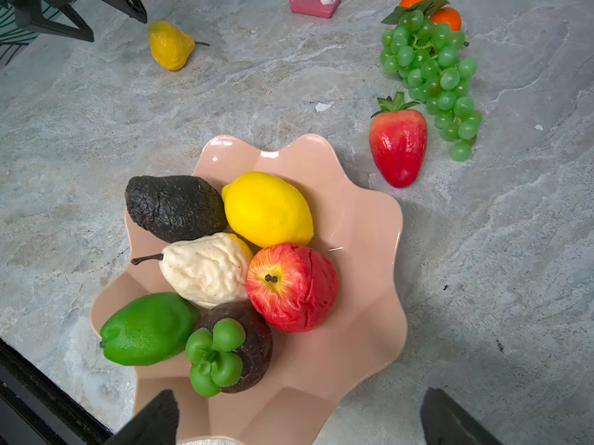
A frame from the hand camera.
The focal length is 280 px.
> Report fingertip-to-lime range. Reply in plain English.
About 14.6 cm.
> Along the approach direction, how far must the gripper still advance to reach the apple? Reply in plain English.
10.5 cm.
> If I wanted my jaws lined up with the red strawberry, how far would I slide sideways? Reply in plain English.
Roughly 10.2 cm to the right.
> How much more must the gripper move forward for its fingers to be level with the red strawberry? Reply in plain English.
22.9 cm forward.
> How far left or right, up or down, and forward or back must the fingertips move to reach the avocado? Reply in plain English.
9.7 cm to the left, 1.2 cm up and 15.2 cm forward, relative to the hand.
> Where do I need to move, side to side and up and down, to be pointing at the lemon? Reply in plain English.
About 2.3 cm to the left and 0.8 cm up.
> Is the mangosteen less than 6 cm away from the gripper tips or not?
No.
